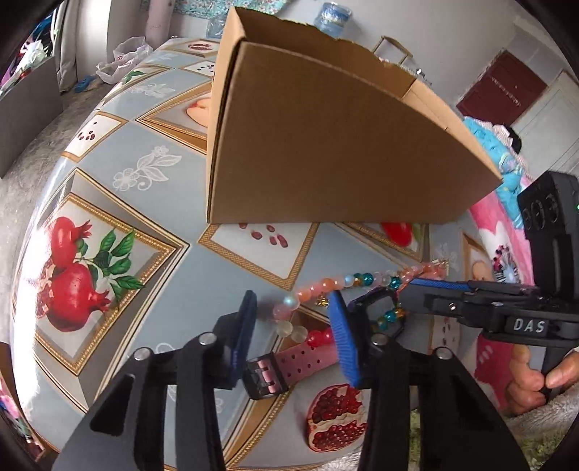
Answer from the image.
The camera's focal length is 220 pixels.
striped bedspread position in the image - not visible
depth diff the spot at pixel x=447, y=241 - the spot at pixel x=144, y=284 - 13 cm
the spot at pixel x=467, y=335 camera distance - 18 cm
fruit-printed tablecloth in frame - yes
